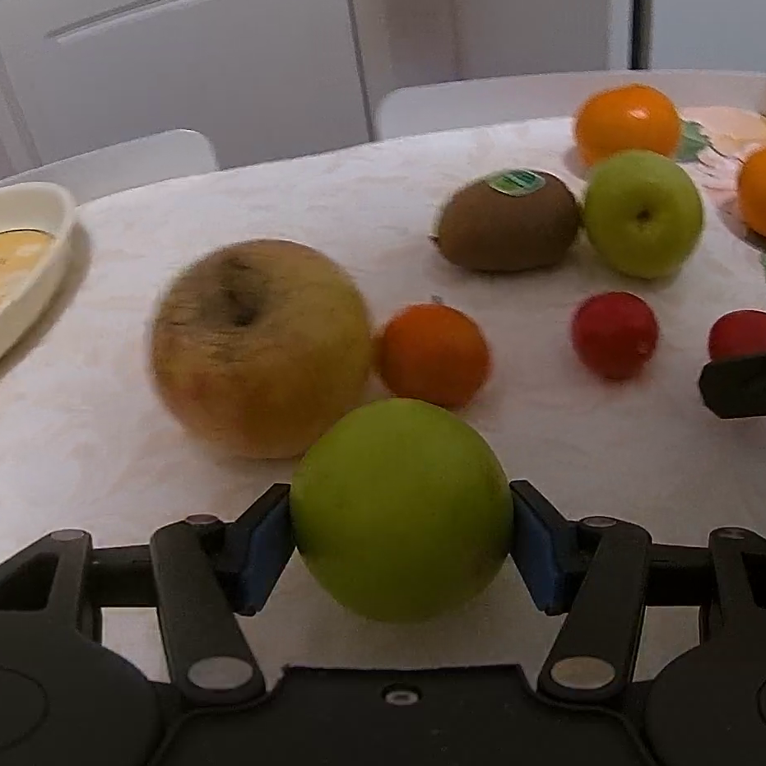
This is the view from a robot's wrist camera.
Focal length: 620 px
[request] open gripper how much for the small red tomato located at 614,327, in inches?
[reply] 1.2 in
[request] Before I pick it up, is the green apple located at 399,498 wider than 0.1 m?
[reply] no
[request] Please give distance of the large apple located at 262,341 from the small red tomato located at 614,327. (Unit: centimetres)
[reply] 11.8 cm
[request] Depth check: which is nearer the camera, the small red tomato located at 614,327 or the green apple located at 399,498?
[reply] the green apple
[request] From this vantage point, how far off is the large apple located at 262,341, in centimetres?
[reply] 17.1 cm
